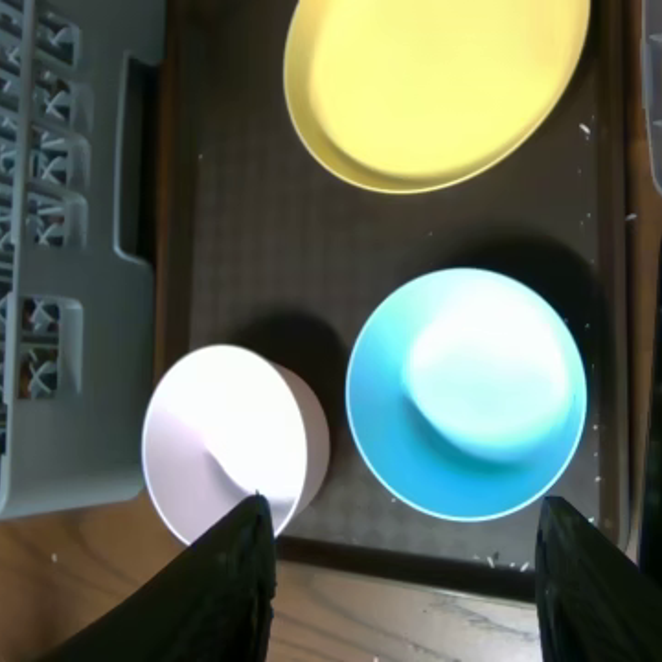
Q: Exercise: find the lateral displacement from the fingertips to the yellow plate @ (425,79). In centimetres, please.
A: 1.5 centimetres right
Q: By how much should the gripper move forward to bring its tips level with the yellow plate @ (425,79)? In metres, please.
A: ~0.311 metres
